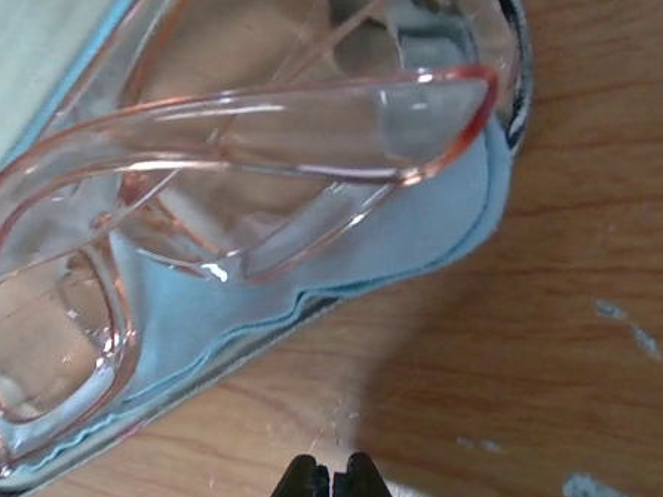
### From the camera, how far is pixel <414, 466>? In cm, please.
9.6 cm

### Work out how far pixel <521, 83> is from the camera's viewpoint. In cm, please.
7.8 cm

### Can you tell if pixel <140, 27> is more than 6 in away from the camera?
nope

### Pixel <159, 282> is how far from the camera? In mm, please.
111 mm

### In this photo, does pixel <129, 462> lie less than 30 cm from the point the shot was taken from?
yep

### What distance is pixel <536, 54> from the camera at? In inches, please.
3.1 in

